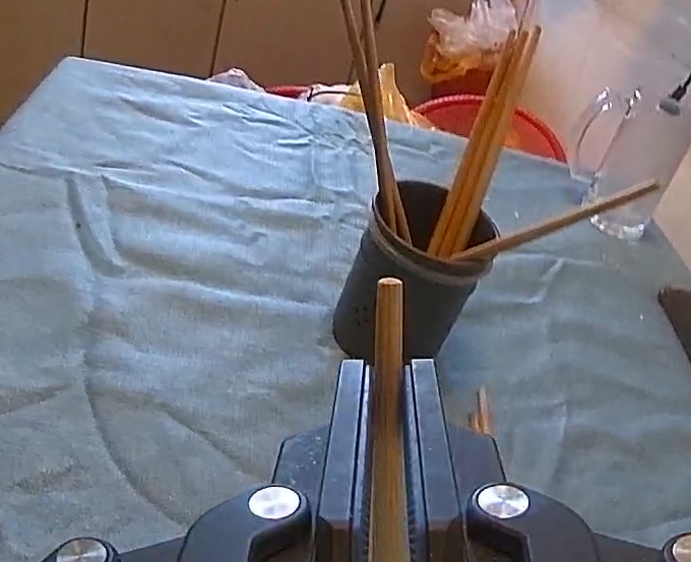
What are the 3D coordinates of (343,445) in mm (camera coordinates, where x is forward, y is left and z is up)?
(95, 0, -25)

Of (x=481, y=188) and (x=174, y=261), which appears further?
(x=174, y=261)

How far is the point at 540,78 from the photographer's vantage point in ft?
4.128

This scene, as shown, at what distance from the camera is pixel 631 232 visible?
64.2cm

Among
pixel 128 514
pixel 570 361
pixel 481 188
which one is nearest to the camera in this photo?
pixel 128 514

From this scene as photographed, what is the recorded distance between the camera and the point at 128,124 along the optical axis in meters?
0.545

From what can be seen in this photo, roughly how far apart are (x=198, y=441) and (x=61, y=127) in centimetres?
33.6

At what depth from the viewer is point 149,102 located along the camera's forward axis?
58.1 centimetres

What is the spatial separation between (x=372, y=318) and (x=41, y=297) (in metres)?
0.210

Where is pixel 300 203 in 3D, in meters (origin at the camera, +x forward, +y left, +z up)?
(0.521, 0.038, 0.064)

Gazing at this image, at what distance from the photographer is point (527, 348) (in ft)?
1.503

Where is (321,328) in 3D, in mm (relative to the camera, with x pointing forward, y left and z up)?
(418, 16, -32)

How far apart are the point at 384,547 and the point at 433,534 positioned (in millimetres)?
46

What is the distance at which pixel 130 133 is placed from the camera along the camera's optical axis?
21.01 inches

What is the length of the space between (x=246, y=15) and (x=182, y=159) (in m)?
1.109

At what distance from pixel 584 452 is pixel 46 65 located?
1.650 metres

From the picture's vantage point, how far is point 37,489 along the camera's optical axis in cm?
27.2

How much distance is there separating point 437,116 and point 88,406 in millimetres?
932

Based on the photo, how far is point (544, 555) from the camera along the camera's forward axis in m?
0.067

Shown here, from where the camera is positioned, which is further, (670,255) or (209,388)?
(670,255)

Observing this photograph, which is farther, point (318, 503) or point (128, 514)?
point (128, 514)

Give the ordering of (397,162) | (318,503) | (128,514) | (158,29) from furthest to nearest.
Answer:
(158,29), (397,162), (128,514), (318,503)

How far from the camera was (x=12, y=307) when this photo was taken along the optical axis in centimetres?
35.0
